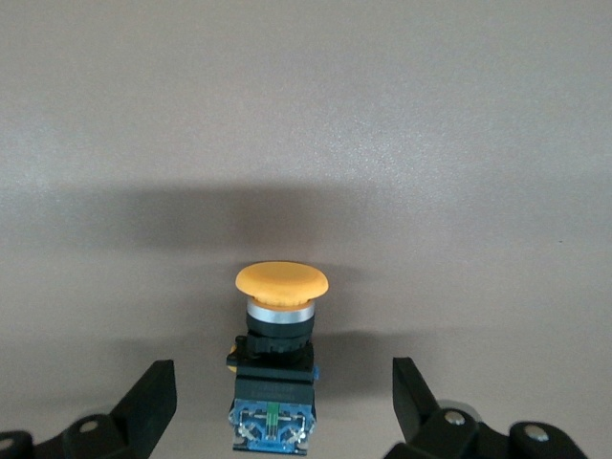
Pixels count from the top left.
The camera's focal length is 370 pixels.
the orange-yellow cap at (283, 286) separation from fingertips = 0.037 m
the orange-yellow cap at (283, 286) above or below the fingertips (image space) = above
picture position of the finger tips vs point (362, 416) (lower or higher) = higher
